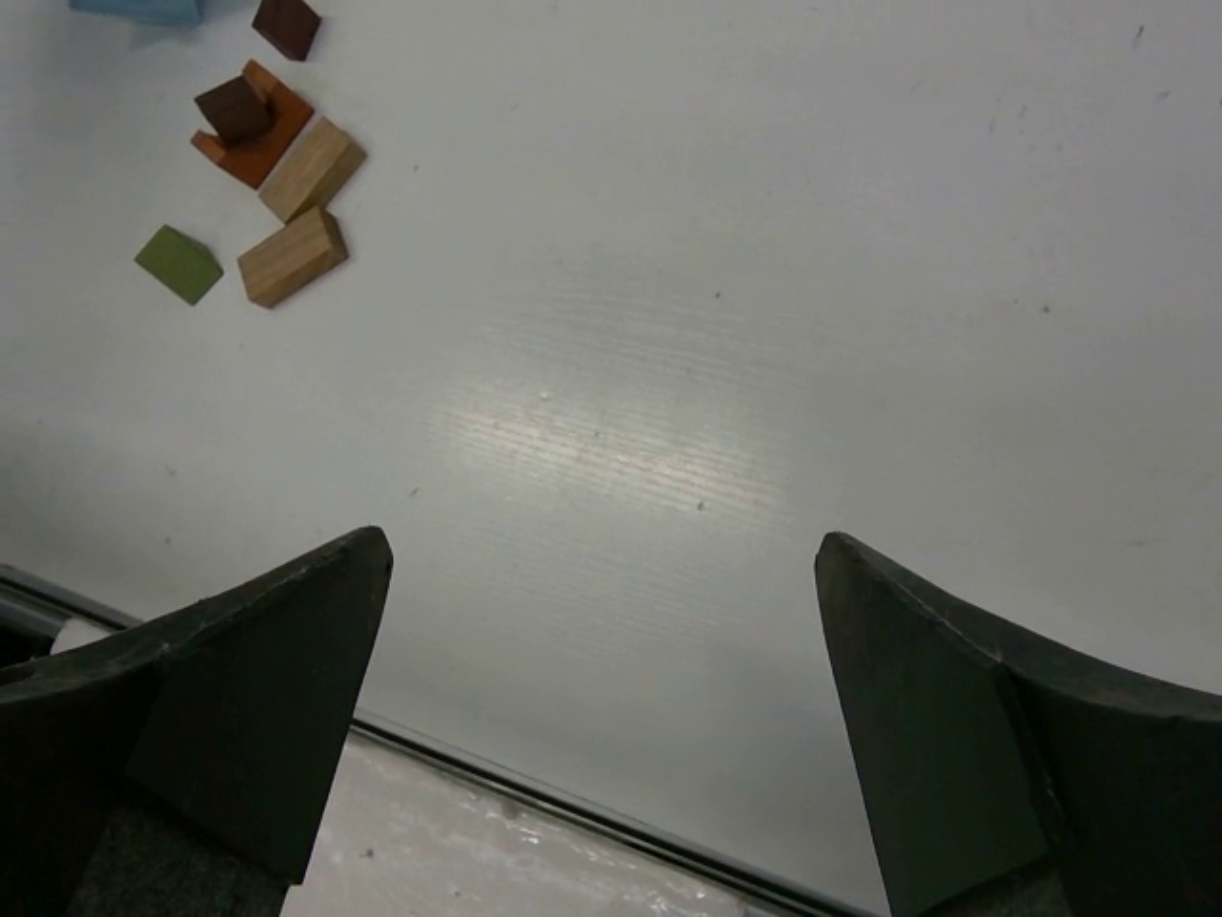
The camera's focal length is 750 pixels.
If this photo were flipped upside down, would the dark brown cube near (235, 109) appear below the tan block near (291, 258)?
Answer: yes
Is the claim 'the tan block near (291, 258) is not on the right side of the photo' correct?
Answer: yes
